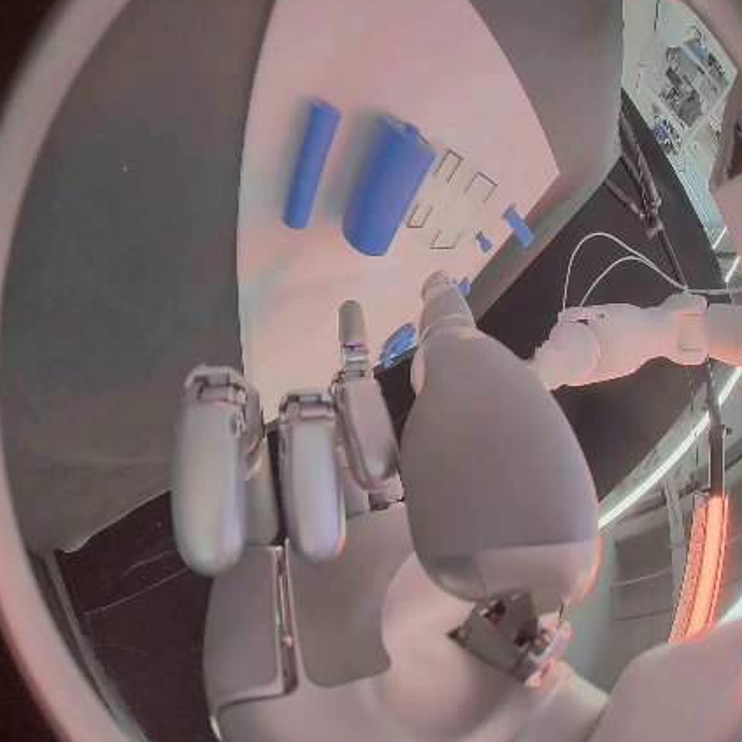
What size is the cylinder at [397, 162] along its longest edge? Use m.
around 0.063 m
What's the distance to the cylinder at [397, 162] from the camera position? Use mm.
around 98 mm
